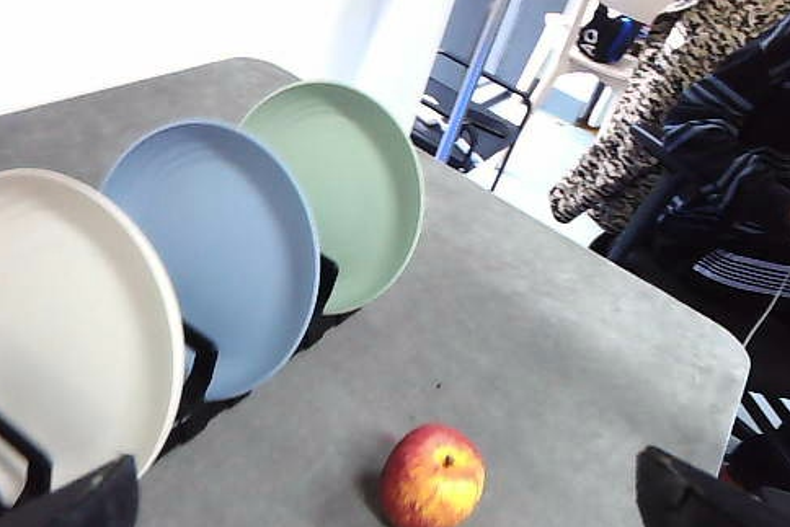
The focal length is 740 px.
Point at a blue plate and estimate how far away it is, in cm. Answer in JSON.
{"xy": [219, 206], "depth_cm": 55.1}
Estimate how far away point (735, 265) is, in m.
1.534
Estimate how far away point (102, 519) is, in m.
0.115
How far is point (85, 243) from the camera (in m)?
0.444
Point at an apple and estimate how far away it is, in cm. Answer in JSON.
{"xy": [433, 475], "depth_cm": 50.8}
